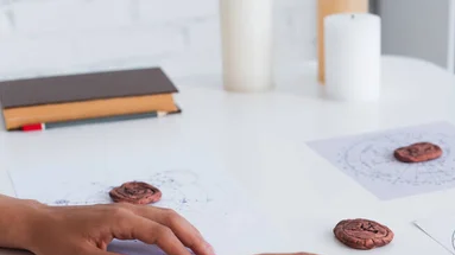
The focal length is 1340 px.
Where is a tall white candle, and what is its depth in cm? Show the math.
Position in the image: (353, 56)
Edge pixels: (352, 13), (353, 100)
Size in pixels = sqrt((353 - 352)^2 + (100 - 13)^2) = 87 px
True size: about 10.5 cm
Distance = focal length * true size / size in pixels = 1340 * 10.5 / 87 = 161.7 cm
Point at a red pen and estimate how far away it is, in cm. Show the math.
Position in the image: (90, 121)
Edge pixels: (20, 128), (166, 113)
Size in pixels = sqrt((166 - 20)^2 + (128 - 113)^2) = 147 px
True size: about 16.7 cm
Distance = focal length * true size / size in pixels = 1340 * 16.7 / 147 = 152.2 cm
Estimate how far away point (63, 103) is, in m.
1.537
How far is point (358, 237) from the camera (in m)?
1.250
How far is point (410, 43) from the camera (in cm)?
221.5
